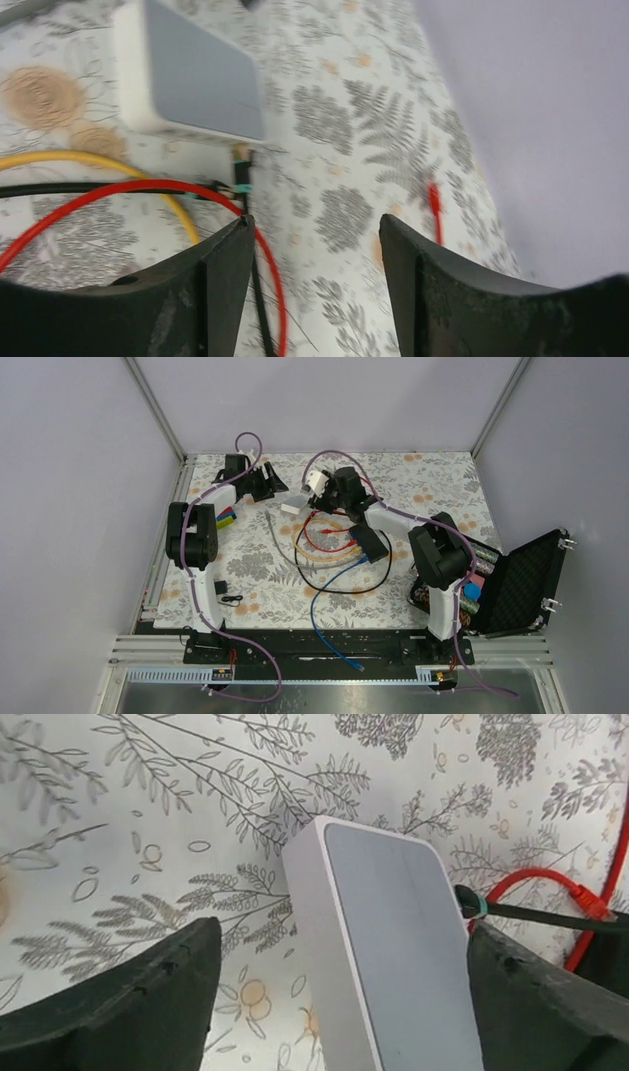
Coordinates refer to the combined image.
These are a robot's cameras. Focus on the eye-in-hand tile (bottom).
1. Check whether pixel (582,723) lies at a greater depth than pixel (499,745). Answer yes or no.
yes
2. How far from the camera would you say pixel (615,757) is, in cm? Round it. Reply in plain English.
About 37 centimeters from the camera.
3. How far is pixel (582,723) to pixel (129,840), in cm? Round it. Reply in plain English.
roughly 29 centimeters
